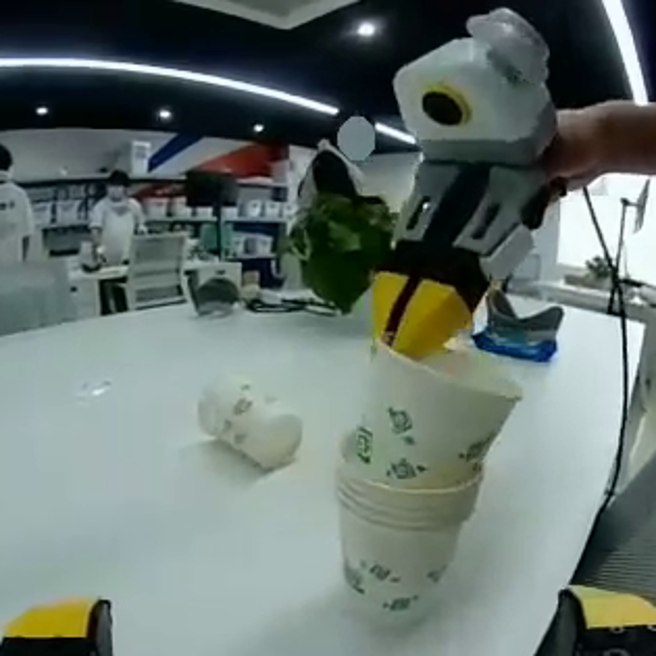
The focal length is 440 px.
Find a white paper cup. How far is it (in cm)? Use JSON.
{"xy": [436, 411], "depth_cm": 17.0}
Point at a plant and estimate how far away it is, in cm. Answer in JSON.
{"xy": [338, 238], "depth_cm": 82.8}
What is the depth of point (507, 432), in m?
0.489
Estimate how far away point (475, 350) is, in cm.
85.8
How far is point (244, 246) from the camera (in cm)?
555.7
